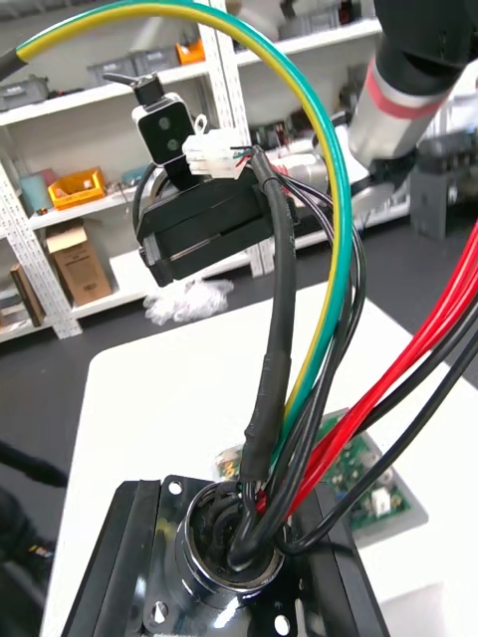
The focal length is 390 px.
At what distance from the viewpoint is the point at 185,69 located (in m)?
2.199

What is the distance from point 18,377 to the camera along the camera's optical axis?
7.651 feet

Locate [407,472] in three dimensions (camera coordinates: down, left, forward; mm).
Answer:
(233, -257, 581)

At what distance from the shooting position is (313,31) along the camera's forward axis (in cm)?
239.5

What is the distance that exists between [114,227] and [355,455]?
8.751 ft

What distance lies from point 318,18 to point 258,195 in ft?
8.911

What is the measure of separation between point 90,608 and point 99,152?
2990 millimetres

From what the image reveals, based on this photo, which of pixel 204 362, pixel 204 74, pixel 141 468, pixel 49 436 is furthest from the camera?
pixel 204 74

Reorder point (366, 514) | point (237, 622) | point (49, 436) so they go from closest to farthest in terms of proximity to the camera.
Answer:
point (237, 622) → point (366, 514) → point (49, 436)

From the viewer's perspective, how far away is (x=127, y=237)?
9.336 ft

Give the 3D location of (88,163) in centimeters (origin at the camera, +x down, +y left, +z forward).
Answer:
(-106.0, 101.7, 267.8)

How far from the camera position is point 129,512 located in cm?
9.6

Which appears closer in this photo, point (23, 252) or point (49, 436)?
point (49, 436)

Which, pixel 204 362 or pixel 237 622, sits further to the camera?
pixel 204 362

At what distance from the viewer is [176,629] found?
0.081 m

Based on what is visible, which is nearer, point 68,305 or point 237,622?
point 237,622

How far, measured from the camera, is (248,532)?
8.8cm

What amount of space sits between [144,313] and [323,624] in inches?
107.63

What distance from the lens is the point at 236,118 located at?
94.01 inches

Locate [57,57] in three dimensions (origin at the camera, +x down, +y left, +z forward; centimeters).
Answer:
(-158.2, 108.4, 234.6)

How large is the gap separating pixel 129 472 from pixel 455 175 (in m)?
2.724

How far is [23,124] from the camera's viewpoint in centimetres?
247.9

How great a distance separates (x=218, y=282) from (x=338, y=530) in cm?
277.5
